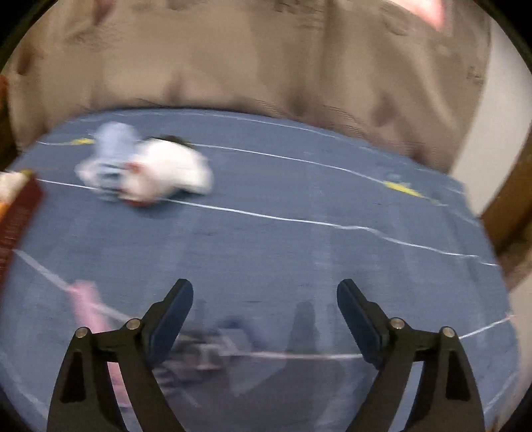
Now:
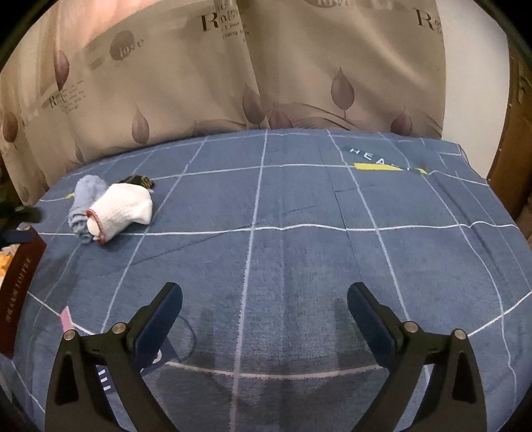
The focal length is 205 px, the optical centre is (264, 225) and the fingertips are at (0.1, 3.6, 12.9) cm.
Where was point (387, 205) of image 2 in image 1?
[403, 223]
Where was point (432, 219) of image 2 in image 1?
[435, 244]
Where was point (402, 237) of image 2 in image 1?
[410, 253]
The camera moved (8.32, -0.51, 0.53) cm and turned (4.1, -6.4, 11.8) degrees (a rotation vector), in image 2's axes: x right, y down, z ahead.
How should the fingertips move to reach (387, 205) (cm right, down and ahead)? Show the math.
Same point in image 1: (403, 223)
Lens distortion: too large to triangulate
Depth ≈ 20.4 cm
Right of the camera ≈ 14.0 cm
Down from the camera ≈ -2.4 cm
Offset = (right, down, depth) − fingertips = (14.0, -2.4, 20.4) − (0.1, 3.6, 12.9) = (13.9, -6.0, 7.5) cm
If I closed now, would that point be between the fingertips? no
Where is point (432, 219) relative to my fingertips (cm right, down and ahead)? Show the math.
Same point in image 1: (435, 244)
Lens distortion: too large to triangulate
Depth ≈ 18.1 cm
Right of the camera ≈ 19.6 cm
Down from the camera ≈ -0.7 cm
Offset = (right, down, depth) − fingertips = (19.6, -0.7, 18.1) − (0.1, 3.6, 12.9) = (19.5, -4.3, 5.2) cm
If I closed now, would that point be between the fingertips? no
